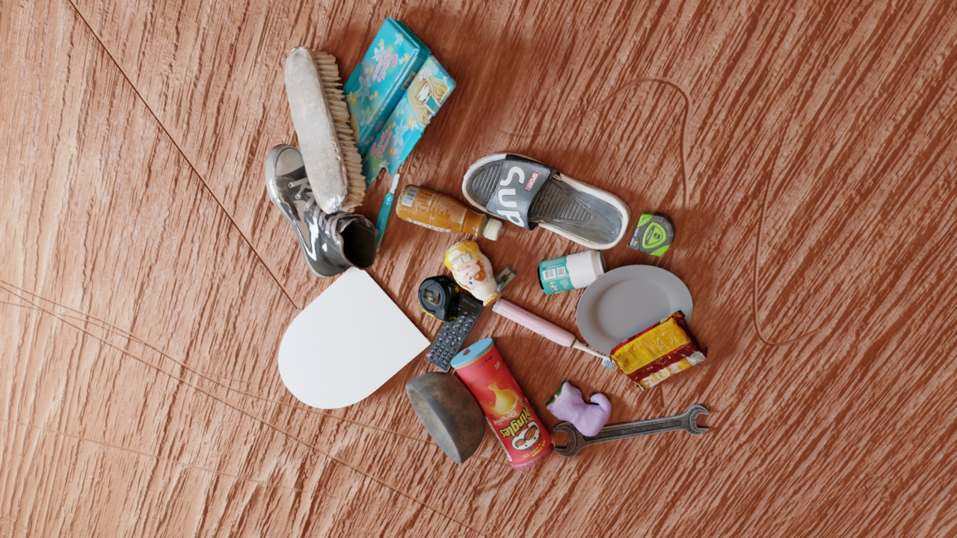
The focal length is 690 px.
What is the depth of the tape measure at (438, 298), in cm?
114.0
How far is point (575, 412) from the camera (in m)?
1.136
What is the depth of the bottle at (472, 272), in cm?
110.0
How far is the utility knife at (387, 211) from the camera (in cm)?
114.1
